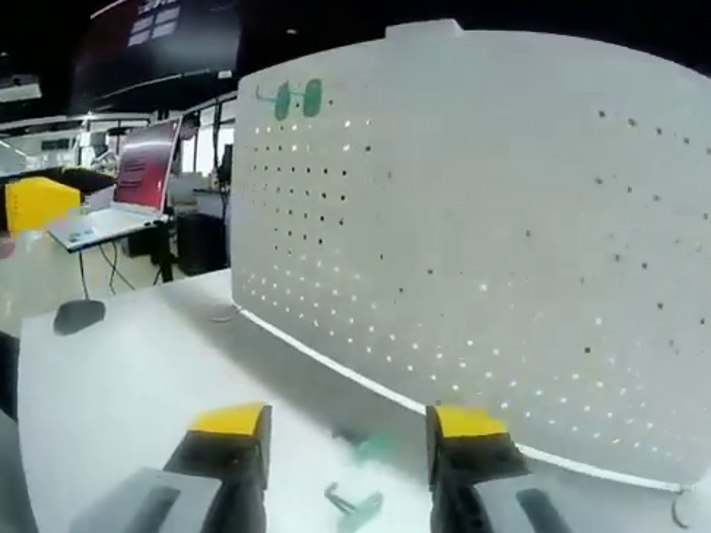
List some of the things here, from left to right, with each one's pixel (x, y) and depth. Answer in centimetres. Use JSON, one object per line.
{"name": "laptop", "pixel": [146, 155], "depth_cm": 65.5}
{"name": "green plastic hook", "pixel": [283, 94], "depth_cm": 33.3}
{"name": "green plastic hook", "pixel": [313, 95], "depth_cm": 30.6}
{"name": "green plastic hook", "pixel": [374, 447], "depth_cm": 24.4}

